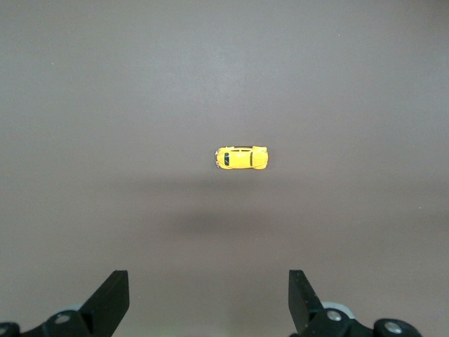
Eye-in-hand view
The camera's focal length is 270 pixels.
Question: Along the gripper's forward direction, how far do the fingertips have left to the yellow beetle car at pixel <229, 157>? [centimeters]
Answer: 39.1

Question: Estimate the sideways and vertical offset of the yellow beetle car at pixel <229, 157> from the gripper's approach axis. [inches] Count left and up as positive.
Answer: [-0.6, 2.2]

